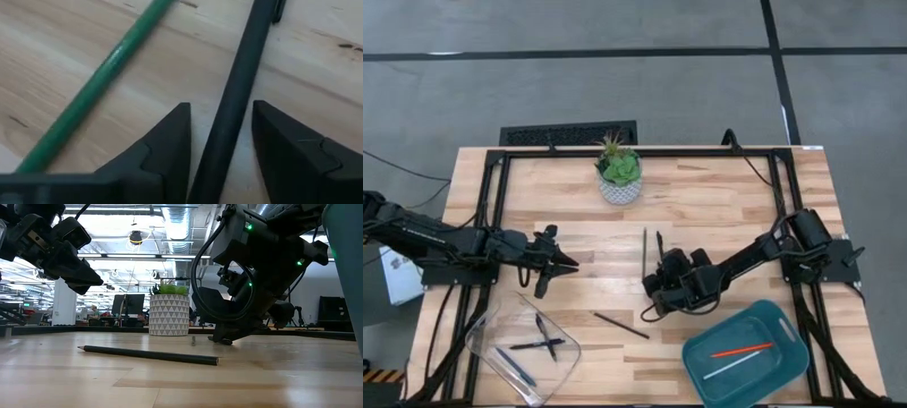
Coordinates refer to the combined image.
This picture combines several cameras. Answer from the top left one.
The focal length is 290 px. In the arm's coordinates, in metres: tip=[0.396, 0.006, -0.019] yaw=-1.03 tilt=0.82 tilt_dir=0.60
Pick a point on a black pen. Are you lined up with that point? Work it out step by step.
Black pen: at (252, 34)
Going straight down, the gripper lands at: (223, 110)
Gap right in the picture ~ 0.013 m
Gap up in the picture ~ 0.032 m
Picture right, in the arm's axes = (cos(yaw), sin(yaw)) = (cos(-1.03), sin(-1.03)) = (0.515, -0.857)
Picture up, in the arm's axes = (-sin(yaw), cos(yaw)) = (0.857, 0.515)
Move = gap right * picture right + gap up * picture up = 0.013 * (0.515, -0.857) + 0.032 * (0.857, 0.515) = (0.034, 0.005) m
New position = tip + move = (0.396, 0.006) + (0.034, 0.005) = (0.430, 0.011) m
Distance to move = sqrt(0.034**2 + 0.005**2) = 0.034 m
Lined up (within 0.02 m)? 0.034 >= 0.02, so no
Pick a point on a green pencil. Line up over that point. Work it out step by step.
Green pencil: at (132, 42)
Going straight down, the gripper lands at: (223, 110)
Gap right in the picture ~ -0.040 m
Gap up in the picture ~ 0.033 m
Picture right, in the arm's axes = (cos(yaw), sin(yaw)) = (cos(-1.03), sin(-1.03)) = (0.515, -0.857)
Picture up, in the arm's axes = (-sin(yaw), cos(yaw)) = (0.857, 0.515)
Move = gap right * picture right + gap up * picture up = -0.040 * (0.515, -0.857) + 0.033 * (0.857, 0.515) = (0.008, 0.051) m
New position = tip + move = (0.396, 0.006) + (0.008, 0.051) = (0.404, 0.057) m
Distance to move = sqrt(0.008**2 + 0.051**2) = 0.052 m
Lined up before moving (within 0.02 m)? 0.052 >= 0.02, so no
